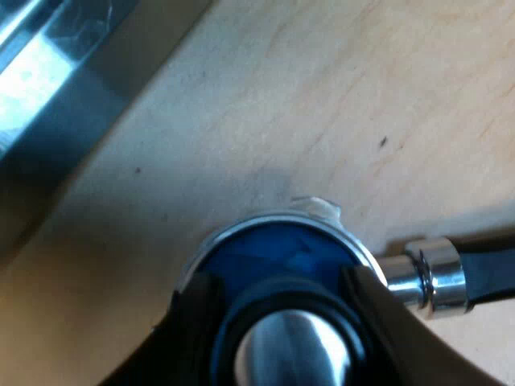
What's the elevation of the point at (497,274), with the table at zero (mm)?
22
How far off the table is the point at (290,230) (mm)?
20
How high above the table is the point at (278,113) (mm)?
0
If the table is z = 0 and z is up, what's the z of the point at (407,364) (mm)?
76
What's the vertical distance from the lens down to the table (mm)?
145
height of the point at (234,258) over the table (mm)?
22
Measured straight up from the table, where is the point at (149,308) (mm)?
0
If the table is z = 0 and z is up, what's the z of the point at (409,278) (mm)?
20
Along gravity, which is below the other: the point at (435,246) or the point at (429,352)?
point at (435,246)
